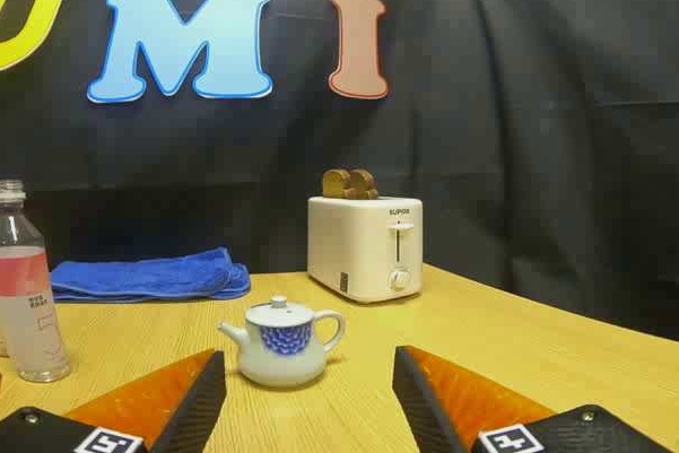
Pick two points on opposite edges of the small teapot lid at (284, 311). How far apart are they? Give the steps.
True size ≈ 5.5 cm
Edge pixels: (246, 311), (312, 311)
Size in pixels = 312 − 246 = 66 px
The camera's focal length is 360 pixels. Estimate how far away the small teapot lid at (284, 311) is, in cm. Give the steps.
Distance from the camera = focal length × true size ÷ size in pixels = 360 × 5.5 ÷ 66 = 30.0 cm
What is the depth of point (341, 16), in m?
0.732
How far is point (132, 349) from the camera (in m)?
0.327
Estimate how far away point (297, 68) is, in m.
0.694
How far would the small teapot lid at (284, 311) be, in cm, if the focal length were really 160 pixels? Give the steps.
Distance from the camera = focal length × true size ÷ size in pixels = 160 × 5.5 ÷ 66 = 13.3 cm
